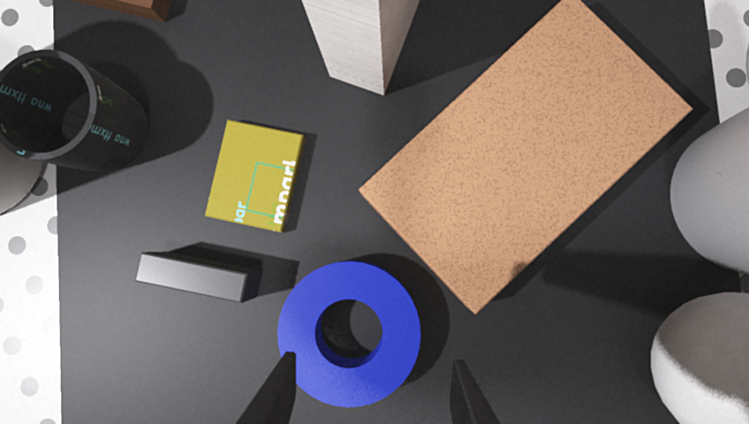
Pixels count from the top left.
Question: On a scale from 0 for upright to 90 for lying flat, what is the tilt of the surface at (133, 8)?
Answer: ~1°

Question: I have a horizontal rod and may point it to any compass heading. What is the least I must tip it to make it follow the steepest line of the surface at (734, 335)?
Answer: ~50°

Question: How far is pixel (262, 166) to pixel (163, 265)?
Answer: ~66 mm

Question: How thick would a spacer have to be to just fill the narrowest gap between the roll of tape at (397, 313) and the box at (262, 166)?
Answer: ~26 mm

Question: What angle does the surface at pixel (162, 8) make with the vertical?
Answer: ~0°

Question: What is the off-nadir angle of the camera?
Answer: ~5°

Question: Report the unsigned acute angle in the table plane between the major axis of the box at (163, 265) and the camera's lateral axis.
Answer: ~11°

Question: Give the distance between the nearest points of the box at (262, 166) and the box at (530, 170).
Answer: ~35 mm

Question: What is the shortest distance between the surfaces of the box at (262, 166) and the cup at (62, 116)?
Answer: ~43 mm

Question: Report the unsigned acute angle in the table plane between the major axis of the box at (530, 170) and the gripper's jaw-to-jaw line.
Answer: ~46°

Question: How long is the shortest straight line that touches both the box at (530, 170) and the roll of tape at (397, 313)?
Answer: ~16 mm

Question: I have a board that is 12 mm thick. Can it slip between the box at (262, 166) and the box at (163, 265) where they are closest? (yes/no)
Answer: yes

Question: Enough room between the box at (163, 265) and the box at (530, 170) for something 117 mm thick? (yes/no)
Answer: no

